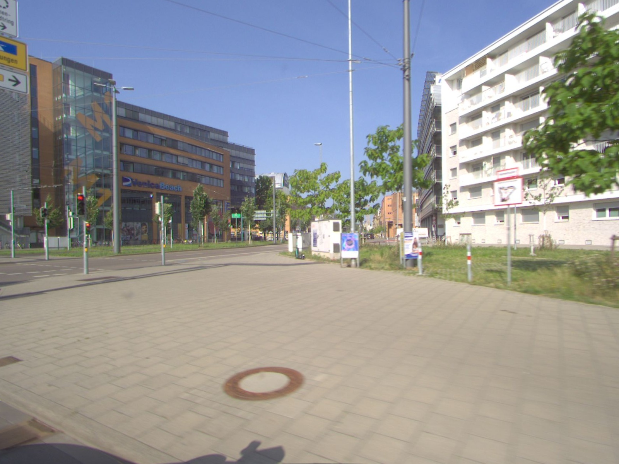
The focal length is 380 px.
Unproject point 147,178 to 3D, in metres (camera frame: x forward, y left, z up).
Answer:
(78.01, 32.71, 10.48)

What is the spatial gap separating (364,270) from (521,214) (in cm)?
3322

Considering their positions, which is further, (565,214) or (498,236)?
(498,236)

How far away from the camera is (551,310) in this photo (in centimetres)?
614

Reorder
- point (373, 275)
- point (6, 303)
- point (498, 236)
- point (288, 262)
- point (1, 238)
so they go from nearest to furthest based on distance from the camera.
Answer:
point (6, 303)
point (373, 275)
point (288, 262)
point (498, 236)
point (1, 238)

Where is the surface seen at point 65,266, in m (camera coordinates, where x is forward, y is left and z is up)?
(18.63, 11.78, -1.64)

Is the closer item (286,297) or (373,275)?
(286,297)

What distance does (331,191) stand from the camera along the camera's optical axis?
25803mm

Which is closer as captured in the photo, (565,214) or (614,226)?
(614,226)

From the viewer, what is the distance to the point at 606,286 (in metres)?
7.45

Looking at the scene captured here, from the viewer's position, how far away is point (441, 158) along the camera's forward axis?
175 feet

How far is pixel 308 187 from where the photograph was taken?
2402 cm

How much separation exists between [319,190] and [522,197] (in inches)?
670

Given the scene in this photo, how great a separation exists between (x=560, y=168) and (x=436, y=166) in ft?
160

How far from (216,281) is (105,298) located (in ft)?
10.0

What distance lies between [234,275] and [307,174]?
13.6 metres

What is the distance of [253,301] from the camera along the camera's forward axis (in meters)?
7.62

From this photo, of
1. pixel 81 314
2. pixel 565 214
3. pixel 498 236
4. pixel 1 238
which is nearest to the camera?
pixel 81 314

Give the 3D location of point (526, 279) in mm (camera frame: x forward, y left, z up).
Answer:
(9606, -5577, -1173)

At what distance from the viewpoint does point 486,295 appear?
24.5 ft

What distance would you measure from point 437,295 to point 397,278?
9.43 feet

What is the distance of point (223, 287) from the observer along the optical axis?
9.60 metres

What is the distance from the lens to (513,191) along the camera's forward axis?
8651 millimetres
